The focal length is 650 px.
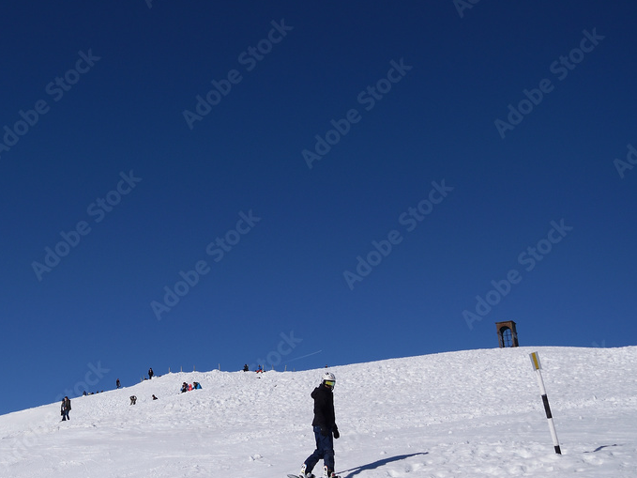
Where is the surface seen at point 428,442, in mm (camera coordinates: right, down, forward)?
(2674, 4984, 15899)

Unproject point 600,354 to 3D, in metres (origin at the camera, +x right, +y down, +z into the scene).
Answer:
(14.65, 6.03, 34.35)

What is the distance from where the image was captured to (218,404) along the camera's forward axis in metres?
32.3

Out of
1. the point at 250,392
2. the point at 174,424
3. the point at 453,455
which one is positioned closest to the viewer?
the point at 453,455

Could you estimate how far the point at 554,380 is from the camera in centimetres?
2987

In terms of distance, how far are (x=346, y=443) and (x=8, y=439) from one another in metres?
12.0

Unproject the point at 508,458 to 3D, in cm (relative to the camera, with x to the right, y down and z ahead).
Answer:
(355, 413, 1227)

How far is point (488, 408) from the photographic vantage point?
23.7 meters

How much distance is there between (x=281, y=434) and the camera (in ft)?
69.5

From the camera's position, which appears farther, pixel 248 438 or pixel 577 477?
pixel 248 438

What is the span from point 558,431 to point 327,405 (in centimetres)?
740

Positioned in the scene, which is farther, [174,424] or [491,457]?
[174,424]

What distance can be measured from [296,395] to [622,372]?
15.6 metres

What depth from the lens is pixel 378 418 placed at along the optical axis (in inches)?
932

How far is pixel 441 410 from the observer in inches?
957

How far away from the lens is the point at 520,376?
32.2m

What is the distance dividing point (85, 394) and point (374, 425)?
4346 centimetres

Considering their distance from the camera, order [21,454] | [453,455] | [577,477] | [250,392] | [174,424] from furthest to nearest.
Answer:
1. [250,392]
2. [174,424]
3. [21,454]
4. [453,455]
5. [577,477]

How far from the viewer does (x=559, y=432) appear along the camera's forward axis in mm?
16089

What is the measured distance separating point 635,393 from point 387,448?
43.8ft

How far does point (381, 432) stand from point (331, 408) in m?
8.21

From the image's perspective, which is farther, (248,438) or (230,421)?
(230,421)

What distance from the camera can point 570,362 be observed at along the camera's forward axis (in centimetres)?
3357
